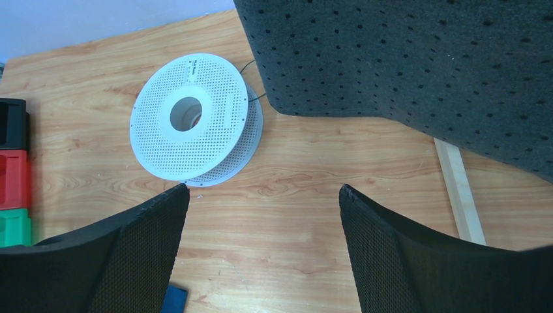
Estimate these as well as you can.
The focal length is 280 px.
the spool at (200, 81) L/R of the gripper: left
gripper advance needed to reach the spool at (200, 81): 0.273 metres
